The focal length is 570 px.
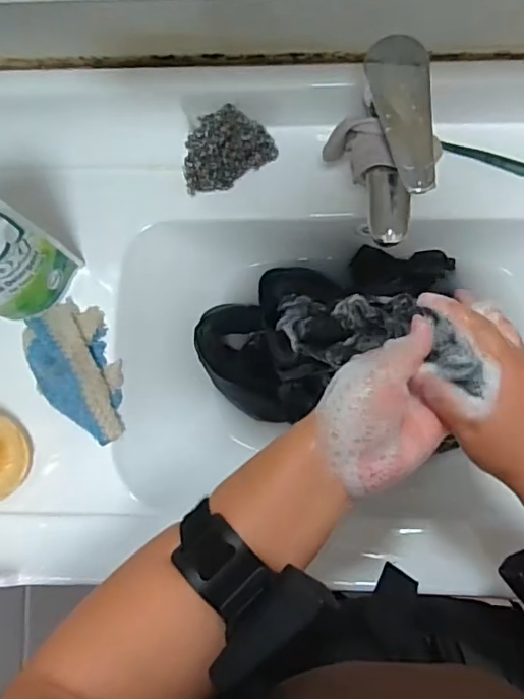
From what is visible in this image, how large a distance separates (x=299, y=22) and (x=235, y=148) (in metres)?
0.117

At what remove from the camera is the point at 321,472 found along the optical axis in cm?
33.2

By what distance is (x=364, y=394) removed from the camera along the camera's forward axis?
32.7cm

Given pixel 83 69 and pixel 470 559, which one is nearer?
pixel 470 559

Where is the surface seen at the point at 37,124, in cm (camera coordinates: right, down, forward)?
(-21.2, -21.2, 56.3)

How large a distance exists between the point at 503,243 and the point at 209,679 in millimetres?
487

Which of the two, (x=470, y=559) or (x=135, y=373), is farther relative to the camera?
(x=135, y=373)

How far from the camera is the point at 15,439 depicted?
0.551m

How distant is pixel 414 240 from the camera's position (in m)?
0.601

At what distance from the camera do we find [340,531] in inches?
19.51

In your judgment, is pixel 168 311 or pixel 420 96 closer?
pixel 420 96

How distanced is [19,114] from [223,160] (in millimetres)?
199

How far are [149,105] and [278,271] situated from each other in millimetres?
200

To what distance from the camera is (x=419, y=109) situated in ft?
1.279

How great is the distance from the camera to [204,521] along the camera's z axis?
1.073 ft

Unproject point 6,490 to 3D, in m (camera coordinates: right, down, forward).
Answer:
(-0.238, 0.133, 0.546)

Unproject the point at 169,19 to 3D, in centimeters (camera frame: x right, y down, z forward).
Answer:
(-7.8, -28.0, 50.0)

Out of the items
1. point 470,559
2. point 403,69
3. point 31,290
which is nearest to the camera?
point 403,69

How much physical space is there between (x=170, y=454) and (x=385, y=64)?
1.284ft

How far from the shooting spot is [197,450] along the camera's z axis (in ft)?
1.918

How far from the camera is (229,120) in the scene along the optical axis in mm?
512

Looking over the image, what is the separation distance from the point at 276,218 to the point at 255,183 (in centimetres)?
4.0

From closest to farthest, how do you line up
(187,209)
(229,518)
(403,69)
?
(229,518), (403,69), (187,209)
